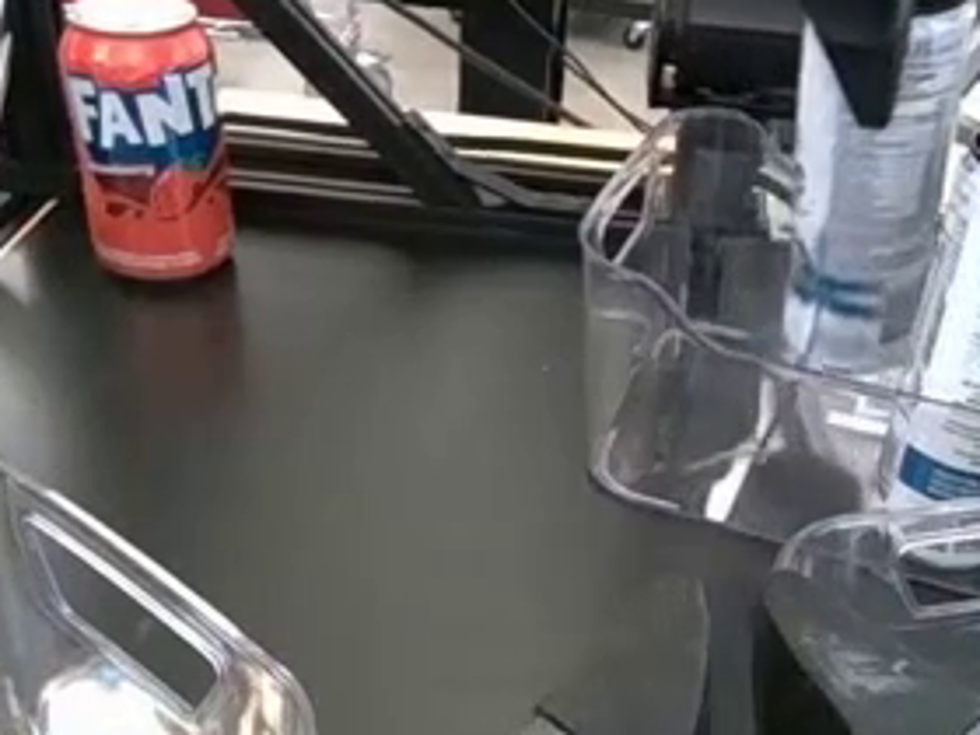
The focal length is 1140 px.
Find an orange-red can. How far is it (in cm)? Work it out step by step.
Location: (148, 127)
Endpoints: (77, 147), (218, 122)
Apparent size = √((218 - 77)² + (147 - 122)²) = 143 px
Real size ≈ 6.3 cm
Depth = focal length · real size / apparent size = 1140 · 6.3 / 143 = 50.2 cm
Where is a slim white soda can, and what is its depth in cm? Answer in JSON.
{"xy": [852, 127], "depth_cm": 39.3}
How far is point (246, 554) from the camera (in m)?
0.412
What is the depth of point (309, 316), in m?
0.543
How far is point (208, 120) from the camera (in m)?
0.523
